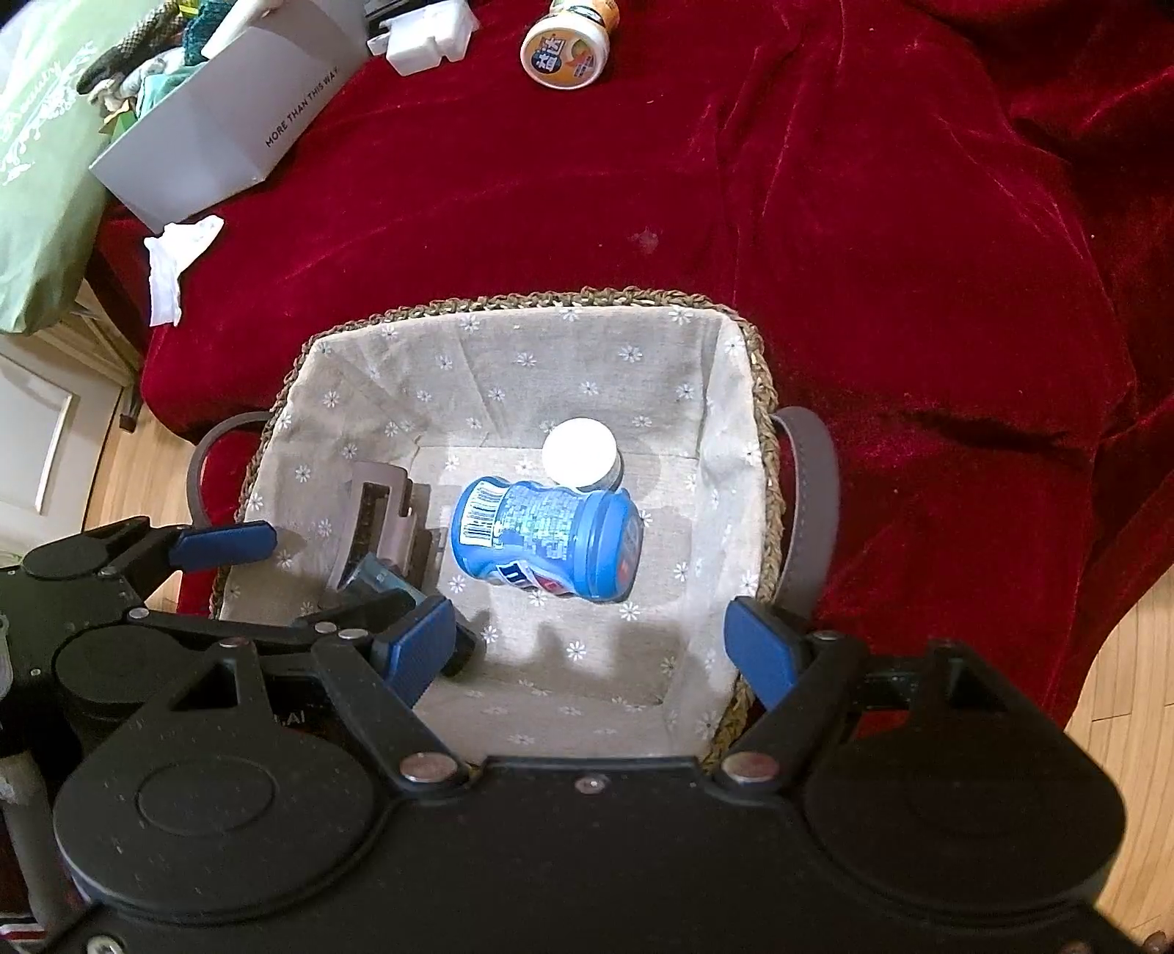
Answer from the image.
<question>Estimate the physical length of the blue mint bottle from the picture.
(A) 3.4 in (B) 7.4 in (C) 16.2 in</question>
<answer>(A) 3.4 in</answer>
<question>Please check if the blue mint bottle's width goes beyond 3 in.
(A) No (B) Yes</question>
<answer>(A) No</answer>
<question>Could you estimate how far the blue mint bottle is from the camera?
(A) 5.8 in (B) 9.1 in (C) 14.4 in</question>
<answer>(B) 9.1 in</answer>
